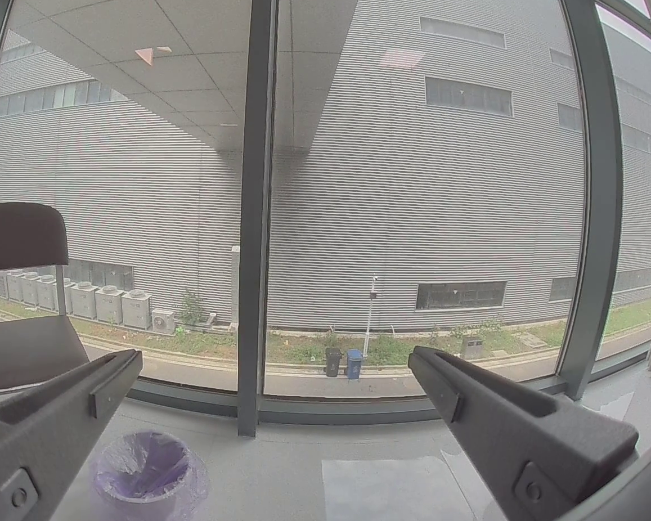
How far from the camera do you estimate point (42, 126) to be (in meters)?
0.772

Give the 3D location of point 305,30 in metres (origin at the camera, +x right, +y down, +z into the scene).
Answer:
(-0.038, -0.771, 0.806)

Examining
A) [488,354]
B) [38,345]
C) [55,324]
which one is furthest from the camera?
[488,354]

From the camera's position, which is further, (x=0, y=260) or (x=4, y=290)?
(x=4, y=290)

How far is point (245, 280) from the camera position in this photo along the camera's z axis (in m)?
0.820

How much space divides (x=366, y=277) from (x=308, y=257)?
0.210 meters

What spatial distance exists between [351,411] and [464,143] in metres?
1.036

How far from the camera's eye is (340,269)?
1.004 metres

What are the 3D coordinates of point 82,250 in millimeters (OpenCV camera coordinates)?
(-939, -6, 906)

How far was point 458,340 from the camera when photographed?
1.110 metres

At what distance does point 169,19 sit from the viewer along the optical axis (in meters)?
0.725

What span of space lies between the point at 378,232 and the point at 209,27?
0.941 metres

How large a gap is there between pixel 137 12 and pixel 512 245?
1708 millimetres

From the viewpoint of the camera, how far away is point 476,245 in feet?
3.387

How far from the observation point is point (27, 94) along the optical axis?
0.725m

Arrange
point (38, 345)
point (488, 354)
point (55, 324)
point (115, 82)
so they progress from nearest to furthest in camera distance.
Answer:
1. point (38, 345)
2. point (55, 324)
3. point (115, 82)
4. point (488, 354)

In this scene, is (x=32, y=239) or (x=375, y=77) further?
(x=375, y=77)

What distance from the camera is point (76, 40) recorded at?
2.297ft

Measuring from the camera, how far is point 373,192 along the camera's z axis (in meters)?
0.956

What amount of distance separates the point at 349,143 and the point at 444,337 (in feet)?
2.598

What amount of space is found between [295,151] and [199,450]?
104.0 centimetres

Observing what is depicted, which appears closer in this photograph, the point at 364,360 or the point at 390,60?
the point at 390,60

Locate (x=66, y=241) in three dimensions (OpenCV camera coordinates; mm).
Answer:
(-821, -28, 712)
